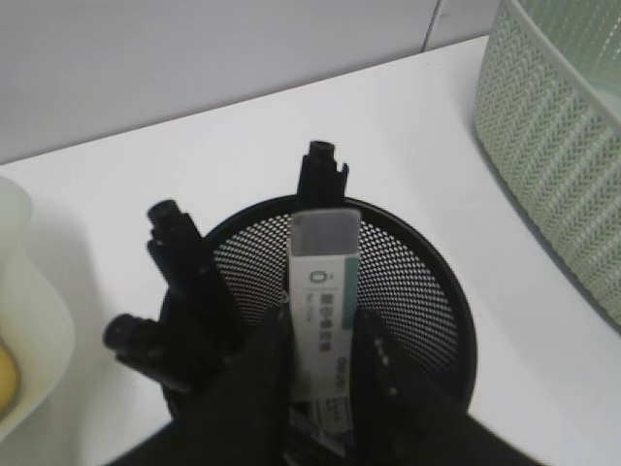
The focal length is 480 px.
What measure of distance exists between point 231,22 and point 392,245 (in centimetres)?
17.9

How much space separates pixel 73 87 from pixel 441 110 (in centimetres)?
21.9

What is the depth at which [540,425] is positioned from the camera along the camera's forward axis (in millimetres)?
210

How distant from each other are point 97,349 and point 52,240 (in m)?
0.064

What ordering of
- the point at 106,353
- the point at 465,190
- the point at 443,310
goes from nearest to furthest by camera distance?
the point at 443,310
the point at 106,353
the point at 465,190

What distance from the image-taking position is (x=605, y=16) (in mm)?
303

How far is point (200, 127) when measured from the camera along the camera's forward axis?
28.5 centimetres

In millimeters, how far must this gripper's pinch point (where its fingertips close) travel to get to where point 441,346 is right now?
35

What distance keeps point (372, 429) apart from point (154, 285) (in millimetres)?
166

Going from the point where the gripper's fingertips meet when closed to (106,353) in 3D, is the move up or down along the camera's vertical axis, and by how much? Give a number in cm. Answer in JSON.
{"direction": "down", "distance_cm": 2.5}

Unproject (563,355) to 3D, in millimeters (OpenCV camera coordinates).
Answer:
(120, 66, 229)

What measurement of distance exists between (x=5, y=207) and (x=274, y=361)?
0.487 feet

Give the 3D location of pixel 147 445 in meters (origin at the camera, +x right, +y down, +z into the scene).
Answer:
(-0.022, 0.031, 0.065)

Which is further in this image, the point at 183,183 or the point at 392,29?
the point at 392,29

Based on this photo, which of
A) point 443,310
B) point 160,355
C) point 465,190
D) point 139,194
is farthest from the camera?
point 465,190

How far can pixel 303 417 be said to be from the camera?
0.380 ft

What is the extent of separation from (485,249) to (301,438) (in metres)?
0.178

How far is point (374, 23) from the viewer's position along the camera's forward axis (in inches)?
12.42

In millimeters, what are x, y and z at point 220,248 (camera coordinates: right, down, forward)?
(-26, 9, 138)

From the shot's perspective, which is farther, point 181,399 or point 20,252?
point 20,252

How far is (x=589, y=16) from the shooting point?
29.8 centimetres

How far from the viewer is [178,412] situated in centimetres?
11.0

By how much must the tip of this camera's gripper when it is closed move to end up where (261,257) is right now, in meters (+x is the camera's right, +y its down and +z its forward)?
(-0.018, -0.023, 0.026)

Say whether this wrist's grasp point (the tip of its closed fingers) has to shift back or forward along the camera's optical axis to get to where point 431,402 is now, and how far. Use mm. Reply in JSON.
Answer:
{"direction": "back", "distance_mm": 42}

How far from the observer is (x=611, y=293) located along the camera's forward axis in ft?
0.744

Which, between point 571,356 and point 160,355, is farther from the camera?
point 571,356

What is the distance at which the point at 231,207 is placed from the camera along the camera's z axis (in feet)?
0.844
